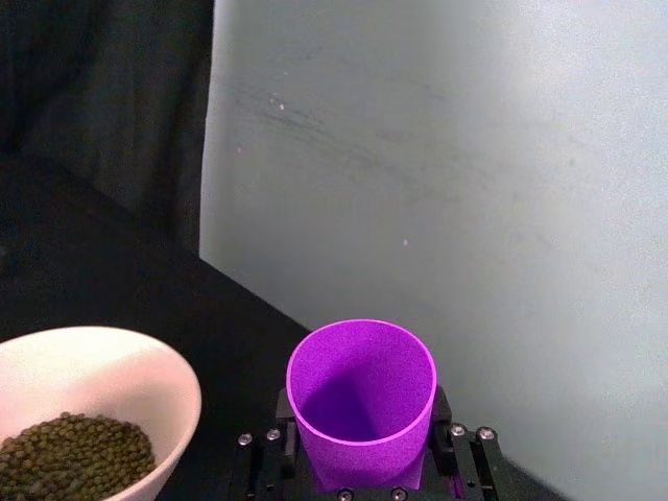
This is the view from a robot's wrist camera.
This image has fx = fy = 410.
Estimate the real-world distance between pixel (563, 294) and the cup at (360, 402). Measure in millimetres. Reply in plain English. Pixel (563, 294) and the cup at (360, 402) sit about 531 millimetres from each other.
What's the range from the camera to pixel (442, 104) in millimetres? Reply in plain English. The distance between the lens and pixel (442, 104) is 626 millimetres.
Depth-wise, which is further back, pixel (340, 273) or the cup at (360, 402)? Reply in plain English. Between pixel (340, 273) and the cup at (360, 402), the more distant from the lens is pixel (340, 273).
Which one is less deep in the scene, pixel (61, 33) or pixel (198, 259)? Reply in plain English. Weighing pixel (61, 33) against pixel (198, 259) for camera distance, the nearer is pixel (198, 259).
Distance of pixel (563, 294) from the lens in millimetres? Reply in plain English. Pixel (563, 294) is at a depth of 593 millimetres.
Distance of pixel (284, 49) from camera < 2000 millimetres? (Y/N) Y
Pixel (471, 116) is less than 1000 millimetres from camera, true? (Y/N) Y
